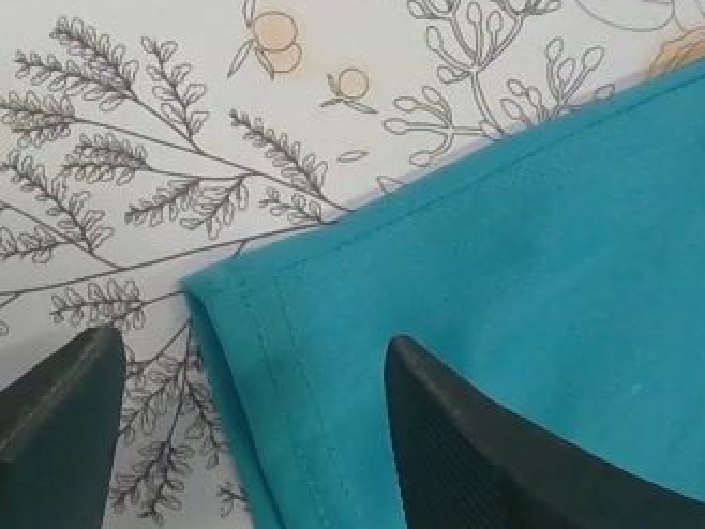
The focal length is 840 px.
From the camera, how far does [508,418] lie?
10.6cm

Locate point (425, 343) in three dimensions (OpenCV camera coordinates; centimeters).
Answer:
(1.6, 1.7, 18.9)

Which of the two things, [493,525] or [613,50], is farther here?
[613,50]

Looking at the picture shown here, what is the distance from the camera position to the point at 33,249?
167 mm

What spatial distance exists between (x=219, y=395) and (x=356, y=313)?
34 millimetres

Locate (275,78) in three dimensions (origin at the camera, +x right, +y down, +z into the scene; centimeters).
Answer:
(-1.7, -4.0, 18.0)

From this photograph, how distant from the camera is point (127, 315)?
17.3 cm

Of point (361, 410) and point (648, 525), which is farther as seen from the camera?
point (361, 410)

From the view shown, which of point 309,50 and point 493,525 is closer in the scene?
point 493,525

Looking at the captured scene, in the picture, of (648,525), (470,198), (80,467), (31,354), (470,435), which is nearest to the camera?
(648,525)

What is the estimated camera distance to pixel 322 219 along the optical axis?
0.18 metres

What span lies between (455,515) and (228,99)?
0.11 metres

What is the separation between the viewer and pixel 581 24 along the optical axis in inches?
7.84

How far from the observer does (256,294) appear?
0.575ft

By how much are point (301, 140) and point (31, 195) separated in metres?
0.06

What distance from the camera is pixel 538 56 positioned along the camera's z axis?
0.20m

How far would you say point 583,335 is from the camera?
200 millimetres

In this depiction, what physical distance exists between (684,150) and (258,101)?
10.1 cm

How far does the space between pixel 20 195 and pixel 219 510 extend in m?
0.08

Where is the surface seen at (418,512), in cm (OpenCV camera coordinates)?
(0.9, 3.6, 12.4)

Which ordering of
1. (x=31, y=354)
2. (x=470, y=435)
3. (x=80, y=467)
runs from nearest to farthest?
(x=470, y=435) → (x=80, y=467) → (x=31, y=354)

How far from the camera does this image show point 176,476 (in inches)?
6.95
